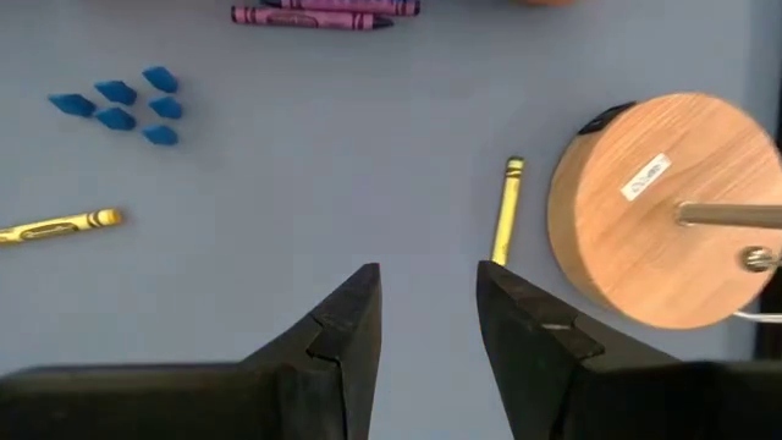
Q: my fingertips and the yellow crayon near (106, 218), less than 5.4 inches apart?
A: Nope.
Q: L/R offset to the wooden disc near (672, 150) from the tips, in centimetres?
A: Just about 15.2 centimetres to the right.
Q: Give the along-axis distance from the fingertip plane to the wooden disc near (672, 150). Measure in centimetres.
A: Approx. 13.2 centimetres.
